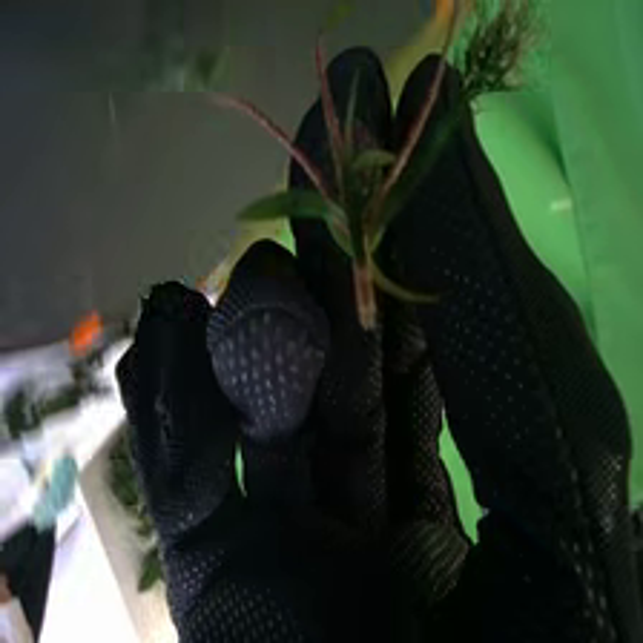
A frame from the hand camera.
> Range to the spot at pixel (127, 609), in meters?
2.591 m
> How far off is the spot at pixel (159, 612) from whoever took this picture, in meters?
2.772 m
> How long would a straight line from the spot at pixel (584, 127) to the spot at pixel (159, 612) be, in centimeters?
335.8 cm
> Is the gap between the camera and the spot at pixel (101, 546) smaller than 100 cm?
No
